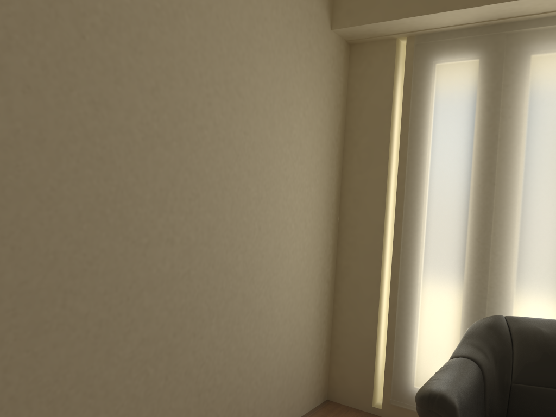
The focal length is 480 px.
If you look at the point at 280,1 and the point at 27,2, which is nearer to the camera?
the point at 27,2

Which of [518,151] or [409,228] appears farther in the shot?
[409,228]

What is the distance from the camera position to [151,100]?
2.00 meters

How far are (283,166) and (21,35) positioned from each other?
1.60 metres

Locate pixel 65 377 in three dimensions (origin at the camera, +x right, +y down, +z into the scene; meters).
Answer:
(-0.77, 0.61, 1.74)

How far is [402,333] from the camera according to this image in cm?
321

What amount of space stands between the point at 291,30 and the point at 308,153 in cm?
75

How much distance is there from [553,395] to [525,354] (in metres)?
0.21

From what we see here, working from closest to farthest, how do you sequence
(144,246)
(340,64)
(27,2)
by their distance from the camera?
(27,2) → (144,246) → (340,64)

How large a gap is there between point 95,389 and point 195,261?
688 mm

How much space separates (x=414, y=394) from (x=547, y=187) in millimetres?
1543

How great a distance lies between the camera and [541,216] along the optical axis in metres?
2.77

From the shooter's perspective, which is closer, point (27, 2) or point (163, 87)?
point (27, 2)

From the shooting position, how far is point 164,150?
207cm

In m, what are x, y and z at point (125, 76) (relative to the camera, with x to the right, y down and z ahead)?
(-0.60, -0.52, 1.88)

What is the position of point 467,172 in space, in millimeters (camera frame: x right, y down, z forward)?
(1182, -222, 3007)

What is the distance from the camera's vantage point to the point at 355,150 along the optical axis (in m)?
3.45

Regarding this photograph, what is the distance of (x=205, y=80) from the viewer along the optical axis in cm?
225

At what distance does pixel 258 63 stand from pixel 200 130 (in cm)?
60

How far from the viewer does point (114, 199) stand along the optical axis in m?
1.87

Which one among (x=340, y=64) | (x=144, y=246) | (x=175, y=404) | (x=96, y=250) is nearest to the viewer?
(x=96, y=250)

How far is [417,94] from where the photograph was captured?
3.19m

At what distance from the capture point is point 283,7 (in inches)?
108
